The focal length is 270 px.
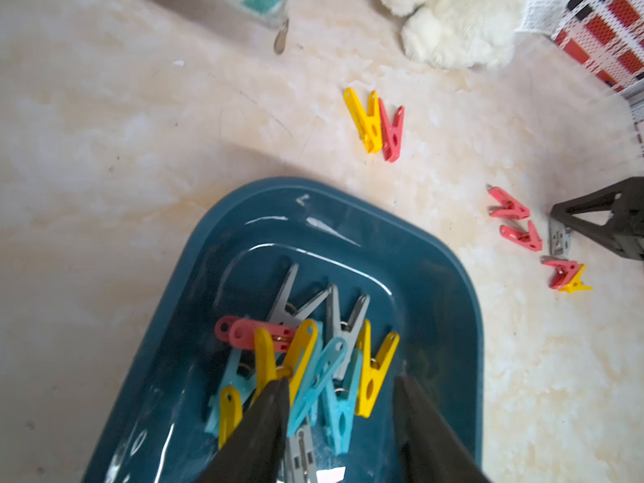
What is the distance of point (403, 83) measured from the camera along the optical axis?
0.270 m

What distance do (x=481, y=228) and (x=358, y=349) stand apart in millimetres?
183

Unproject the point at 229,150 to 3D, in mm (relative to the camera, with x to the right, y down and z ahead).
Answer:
(-62, -58, 190)

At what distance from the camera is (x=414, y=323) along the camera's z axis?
0.643 feet

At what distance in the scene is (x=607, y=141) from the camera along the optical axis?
1.450ft

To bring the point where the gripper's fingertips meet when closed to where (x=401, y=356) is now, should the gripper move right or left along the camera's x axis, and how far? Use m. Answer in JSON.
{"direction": "right", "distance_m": 0.052}

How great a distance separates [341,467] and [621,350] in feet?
1.299

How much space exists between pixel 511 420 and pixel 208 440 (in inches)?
9.75

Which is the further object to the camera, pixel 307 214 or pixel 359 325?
pixel 359 325

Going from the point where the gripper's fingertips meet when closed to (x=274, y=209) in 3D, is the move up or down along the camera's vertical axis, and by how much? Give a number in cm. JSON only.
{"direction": "up", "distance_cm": 6.5}

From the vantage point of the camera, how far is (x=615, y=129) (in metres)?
0.469

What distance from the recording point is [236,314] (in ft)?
0.541

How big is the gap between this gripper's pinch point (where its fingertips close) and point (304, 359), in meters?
0.045

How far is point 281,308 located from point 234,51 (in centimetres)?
18.1

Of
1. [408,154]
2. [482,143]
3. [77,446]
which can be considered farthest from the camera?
[482,143]

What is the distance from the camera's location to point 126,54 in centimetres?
17.8

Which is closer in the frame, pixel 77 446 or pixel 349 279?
pixel 77 446

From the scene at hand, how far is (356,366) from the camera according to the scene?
175 millimetres

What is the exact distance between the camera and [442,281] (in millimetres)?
169

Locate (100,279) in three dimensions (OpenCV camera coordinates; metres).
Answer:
(-0.115, 0.018, 0.150)

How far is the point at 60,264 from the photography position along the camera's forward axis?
145mm

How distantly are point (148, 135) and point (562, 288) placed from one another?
0.414 meters

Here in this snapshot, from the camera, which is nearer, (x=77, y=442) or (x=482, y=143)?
(x=77, y=442)

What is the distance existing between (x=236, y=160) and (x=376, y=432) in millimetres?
197

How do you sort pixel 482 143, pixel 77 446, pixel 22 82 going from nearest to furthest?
pixel 77 446 → pixel 22 82 → pixel 482 143

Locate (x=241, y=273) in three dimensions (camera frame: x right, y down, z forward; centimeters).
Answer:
(-4.9, 1.8, 17.0)

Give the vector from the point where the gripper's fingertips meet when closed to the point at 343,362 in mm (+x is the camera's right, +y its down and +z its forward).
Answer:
(8, 22, 76)
